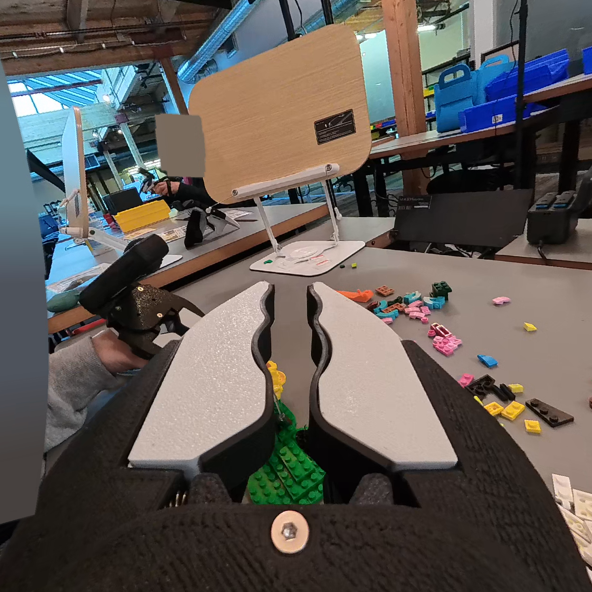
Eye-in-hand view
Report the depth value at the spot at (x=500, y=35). Roughly 3.11 m from the viewpoint.
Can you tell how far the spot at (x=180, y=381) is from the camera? It's 0.08 m away.
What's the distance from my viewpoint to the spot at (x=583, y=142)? Somewhere near 2.99 m.
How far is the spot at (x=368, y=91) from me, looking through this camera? Close to 4.32 m.
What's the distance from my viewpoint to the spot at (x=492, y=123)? Roughly 1.60 m.
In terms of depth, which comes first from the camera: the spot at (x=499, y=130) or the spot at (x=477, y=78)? It's the spot at (x=499, y=130).
